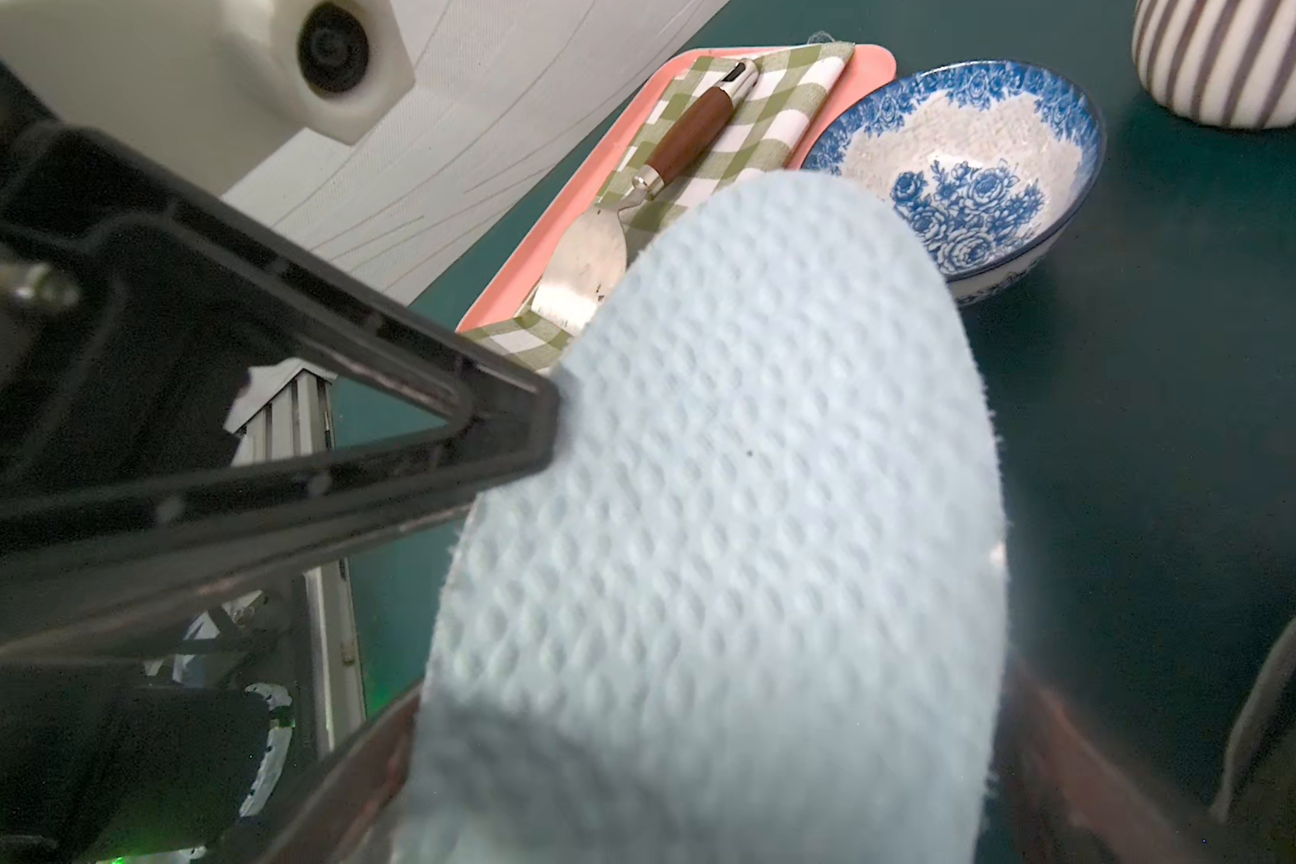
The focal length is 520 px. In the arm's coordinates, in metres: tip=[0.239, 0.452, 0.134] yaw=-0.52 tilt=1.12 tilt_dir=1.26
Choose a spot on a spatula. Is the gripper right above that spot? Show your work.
Spatula: at (588, 264)
Spot straight below the gripper: (715, 688)
Gap right in the image ≈ -0.129 m
Gap up in the image ≈ 0.249 m
Image right, in the arm's axes = (cos(yaw), sin(yaw)) = (cos(-0.52), sin(-0.52)) = (0.868, -0.497)
Image up, in the arm's axes = (-sin(yaw), cos(yaw)) = (0.497, 0.868)
Move = gap right * image right + gap up * image up = -0.129 * (0.868, -0.497) + 0.249 * (0.497, 0.868) = (0.012, 0.280) m
New position = tip + move = (0.239, 0.452) + (0.012, 0.280) = (0.251, 0.732) m
Length of the move = sqrt(0.012^2 + 0.280^2) = 0.280 m
Lined up (within 0.02 m)? 0.280 >= 0.02, so no
